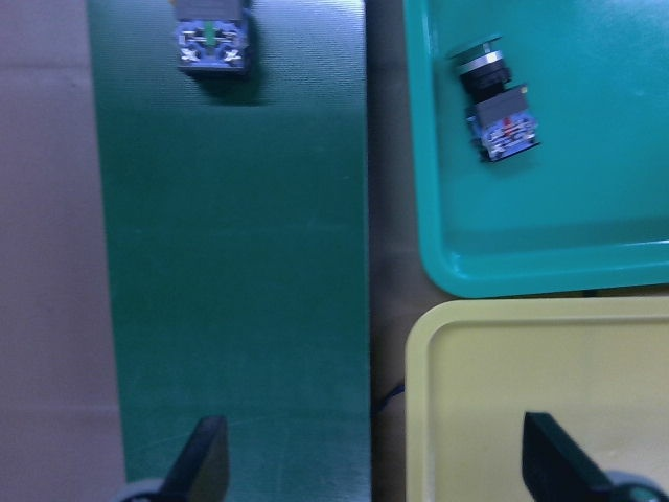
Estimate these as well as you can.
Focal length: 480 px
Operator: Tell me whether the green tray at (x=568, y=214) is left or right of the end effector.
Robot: Right
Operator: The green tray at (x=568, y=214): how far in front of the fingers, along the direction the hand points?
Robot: 19.1cm
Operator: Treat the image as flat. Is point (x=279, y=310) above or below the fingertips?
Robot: Above
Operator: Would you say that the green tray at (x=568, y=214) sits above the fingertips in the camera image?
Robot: Yes
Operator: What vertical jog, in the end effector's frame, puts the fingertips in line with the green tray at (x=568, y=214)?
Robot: Up: 6.7cm
